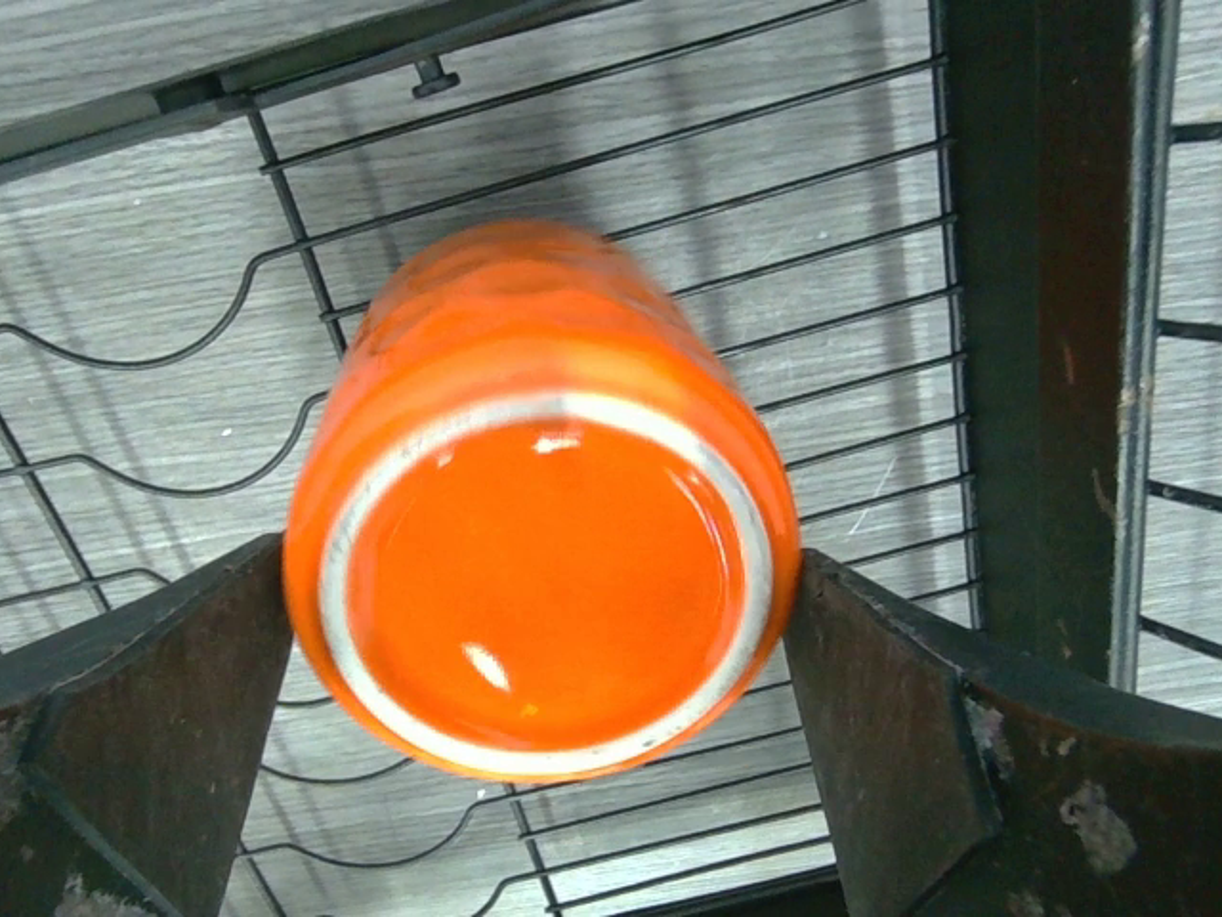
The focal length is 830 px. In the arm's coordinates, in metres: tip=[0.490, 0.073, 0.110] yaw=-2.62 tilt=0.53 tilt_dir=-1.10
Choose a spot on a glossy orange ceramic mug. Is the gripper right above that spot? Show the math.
Glossy orange ceramic mug: pixel (543, 549)
Spot straight below the gripper: (533, 554)
Offset right in the picture ≈ 0.000 m
Offset up in the picture ≈ 0.015 m
Picture right, in the arm's axes = (cos(yaw), sin(yaw)) = (cos(-2.62), sin(-2.62)) = (-0.867, -0.498)
Picture up, in the arm's axes = (-sin(yaw), cos(yaw)) = (0.498, -0.867)
Move = offset right × picture right + offset up × picture up = 0.000 × (-0.867, -0.498) + 0.015 × (0.498, -0.867) = (0.007, -0.013) m
Goal = tip + move = (0.490, 0.073) + (0.007, -0.013) = (0.497, 0.060) m
Length of the move = √(0.007² + (-0.013)²) = 0.015 m
Lined up (within 0.02 m)? 0.015 < 0.02, so yes
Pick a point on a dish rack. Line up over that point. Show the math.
Dish rack: pixel (774, 161)
Spot straight below the gripper: (533, 554)
Offset right in the picture ≈ 0.063 m
Offset up in the picture ≈ 0.067 m
Picture right, in the arm's axes = (cos(yaw), sin(yaw)) = (cos(-2.62), sin(-2.62)) = (-0.867, -0.498)
Picture up, in the arm's axes = (-sin(yaw), cos(yaw)) = (0.498, -0.867)
Move = offset right × picture right + offset up × picture up = 0.063 × (-0.867, -0.498) + 0.067 × (0.498, -0.867) = (-0.021, -0.089) m
Goal = tip + move = (0.490, 0.073) + (-0.021, -0.089) = (0.469, -0.016) m
Length of the move = √((-0.021)² + (-0.089)²) = 0.091 m
Lined up before the move (within 0.02 m)? 0.091 ≥ 0.02, so no
